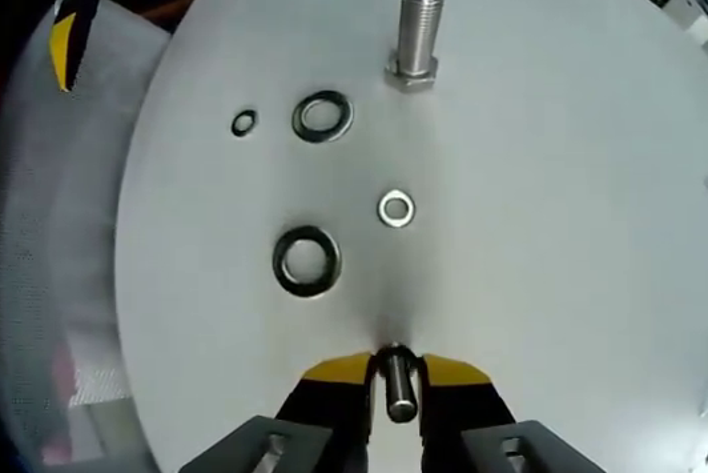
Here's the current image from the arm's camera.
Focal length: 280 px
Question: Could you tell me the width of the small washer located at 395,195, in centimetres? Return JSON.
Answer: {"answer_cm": 1.8}

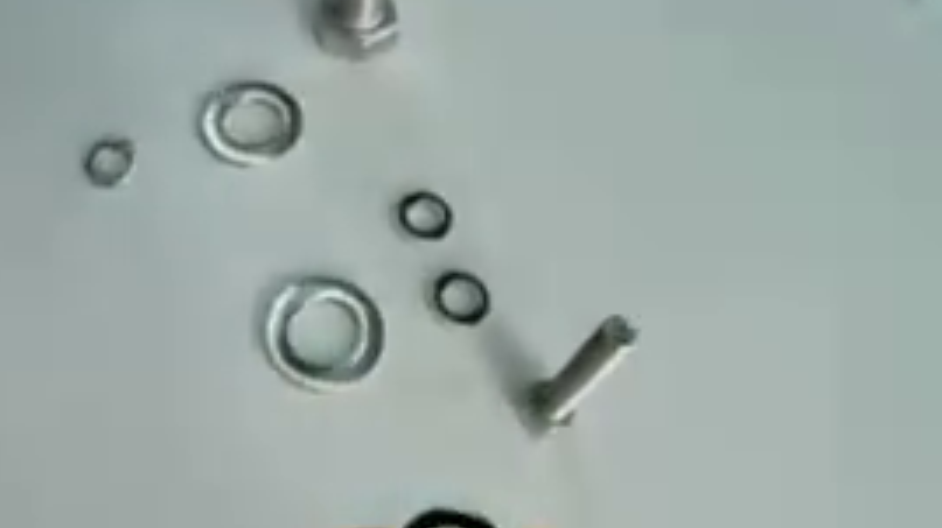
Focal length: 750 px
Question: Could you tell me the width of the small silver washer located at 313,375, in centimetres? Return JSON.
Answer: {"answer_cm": 3.5}

